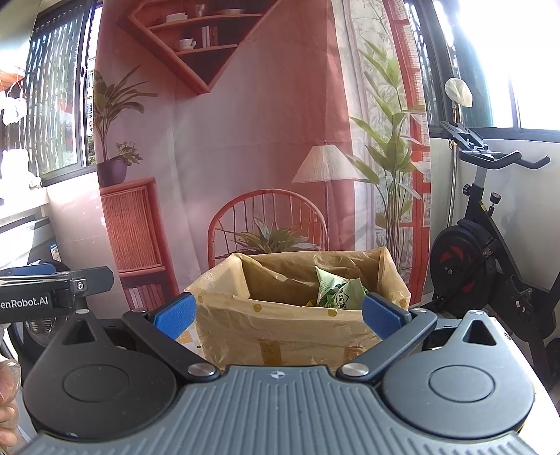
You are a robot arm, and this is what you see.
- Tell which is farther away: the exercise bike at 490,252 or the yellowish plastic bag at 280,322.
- The exercise bike
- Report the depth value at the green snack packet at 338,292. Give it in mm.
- 342 mm
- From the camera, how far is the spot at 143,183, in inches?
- 28.1 in
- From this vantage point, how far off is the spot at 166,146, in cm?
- 71.0 cm
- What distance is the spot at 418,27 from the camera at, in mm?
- 1228 mm
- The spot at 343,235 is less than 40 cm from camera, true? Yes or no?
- No
